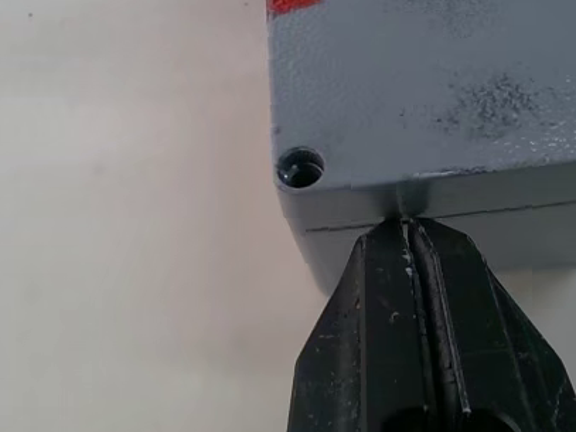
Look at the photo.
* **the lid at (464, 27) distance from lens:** 9 centimetres
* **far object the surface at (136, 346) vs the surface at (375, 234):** the surface at (136, 346)
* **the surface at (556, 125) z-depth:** 8 centimetres
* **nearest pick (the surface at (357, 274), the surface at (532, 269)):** the surface at (357, 274)
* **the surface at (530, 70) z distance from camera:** 8 centimetres
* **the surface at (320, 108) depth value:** 9 centimetres
